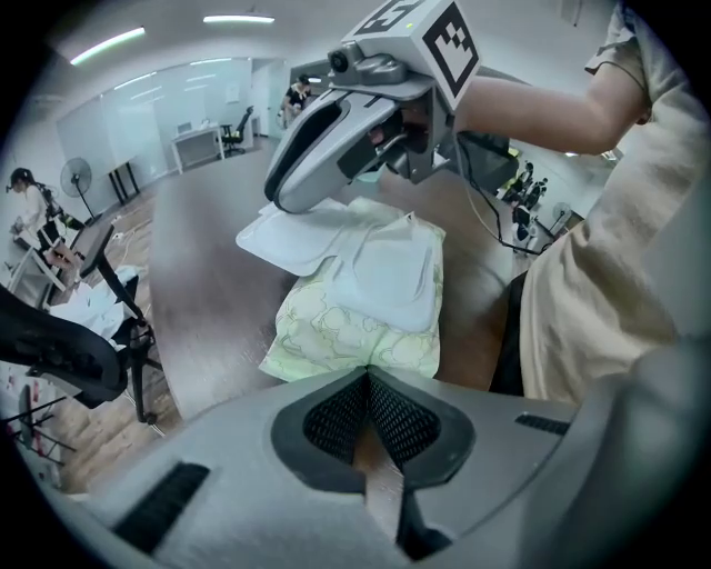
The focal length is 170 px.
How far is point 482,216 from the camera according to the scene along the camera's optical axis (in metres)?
0.41

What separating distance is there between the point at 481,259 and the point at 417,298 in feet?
0.76

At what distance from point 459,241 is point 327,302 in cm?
27.8

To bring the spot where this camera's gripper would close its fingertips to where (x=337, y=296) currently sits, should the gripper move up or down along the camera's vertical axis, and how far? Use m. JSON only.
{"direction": "up", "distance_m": 0.045}

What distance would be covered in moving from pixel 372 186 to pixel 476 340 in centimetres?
37.2

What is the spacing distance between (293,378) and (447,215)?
0.41 meters

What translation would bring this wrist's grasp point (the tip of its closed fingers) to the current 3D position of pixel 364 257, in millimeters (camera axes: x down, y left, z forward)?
(-74, 5, 14)

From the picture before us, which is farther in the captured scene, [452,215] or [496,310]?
[452,215]

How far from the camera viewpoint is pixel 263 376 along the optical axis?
103 millimetres

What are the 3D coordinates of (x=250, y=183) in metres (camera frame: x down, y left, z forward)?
(-0.206, 0.226, 0.277)

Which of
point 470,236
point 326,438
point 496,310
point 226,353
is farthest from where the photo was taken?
point 470,236

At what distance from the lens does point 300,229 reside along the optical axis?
13.1 cm

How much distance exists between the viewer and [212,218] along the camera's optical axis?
0.639 feet

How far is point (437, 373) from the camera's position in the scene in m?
0.13

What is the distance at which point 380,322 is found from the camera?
110 mm

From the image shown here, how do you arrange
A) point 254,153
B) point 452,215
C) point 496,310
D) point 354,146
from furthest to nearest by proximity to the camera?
point 254,153, point 452,215, point 496,310, point 354,146

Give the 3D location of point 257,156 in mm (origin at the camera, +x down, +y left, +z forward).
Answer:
(-404, 327, 401)

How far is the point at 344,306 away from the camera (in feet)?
0.37

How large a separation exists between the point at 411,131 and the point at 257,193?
27.9 cm

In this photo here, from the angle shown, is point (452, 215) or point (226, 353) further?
point (452, 215)

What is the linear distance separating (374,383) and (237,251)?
0.20 metres

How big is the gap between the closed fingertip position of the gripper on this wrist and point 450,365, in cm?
8.2

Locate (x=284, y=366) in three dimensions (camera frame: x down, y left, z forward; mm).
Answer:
(55, 51, 100)

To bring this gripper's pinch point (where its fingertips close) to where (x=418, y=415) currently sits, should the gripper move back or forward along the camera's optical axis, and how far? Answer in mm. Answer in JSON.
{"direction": "back", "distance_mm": 49}

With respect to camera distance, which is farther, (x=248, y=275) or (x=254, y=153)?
(x=254, y=153)

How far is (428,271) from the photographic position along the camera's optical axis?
0.13 metres

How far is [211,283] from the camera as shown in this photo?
13.5 cm
